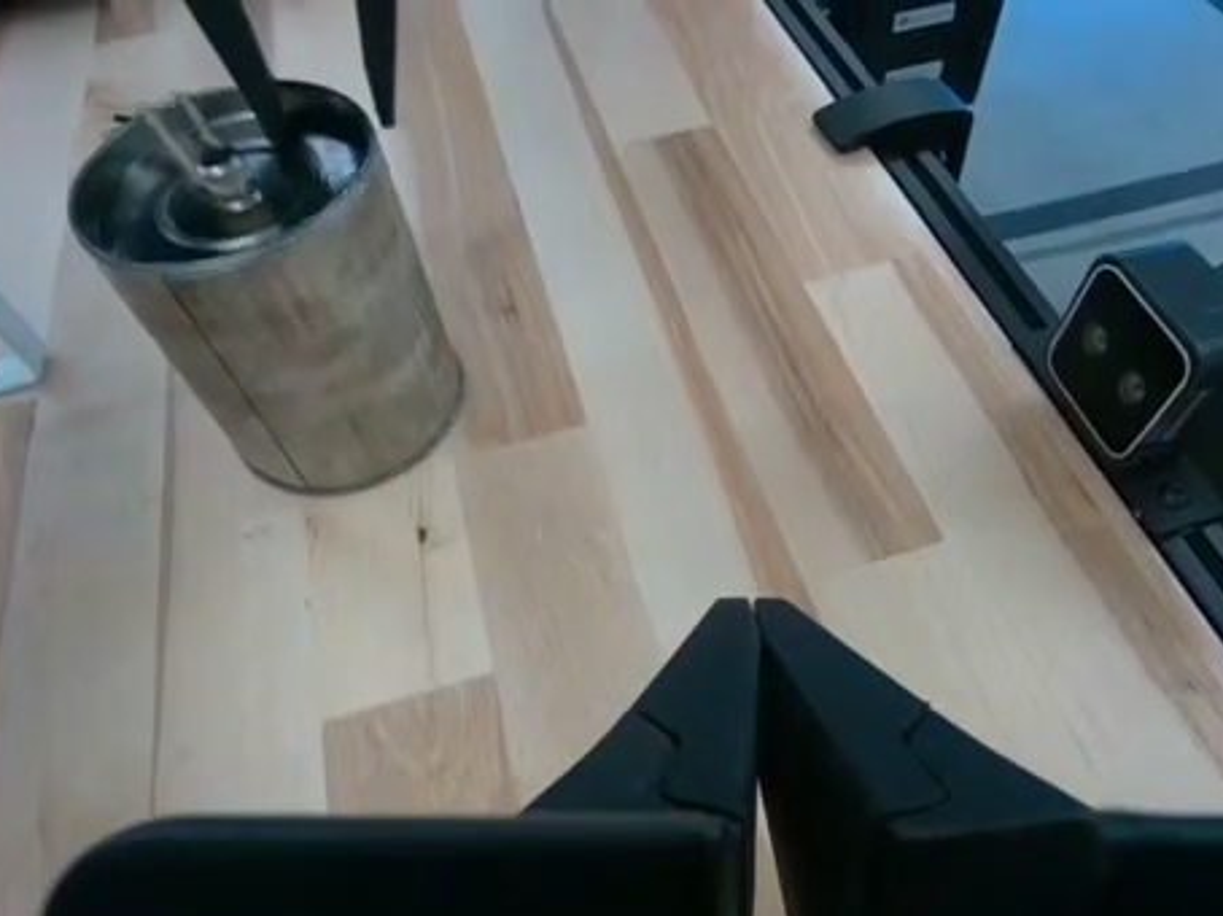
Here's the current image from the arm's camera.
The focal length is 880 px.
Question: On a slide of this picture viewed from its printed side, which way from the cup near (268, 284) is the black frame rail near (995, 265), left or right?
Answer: Right

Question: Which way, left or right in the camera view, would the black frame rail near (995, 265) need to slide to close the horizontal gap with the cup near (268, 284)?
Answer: Left

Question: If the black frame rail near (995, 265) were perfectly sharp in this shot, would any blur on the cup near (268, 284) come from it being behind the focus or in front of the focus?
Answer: In front of the focus

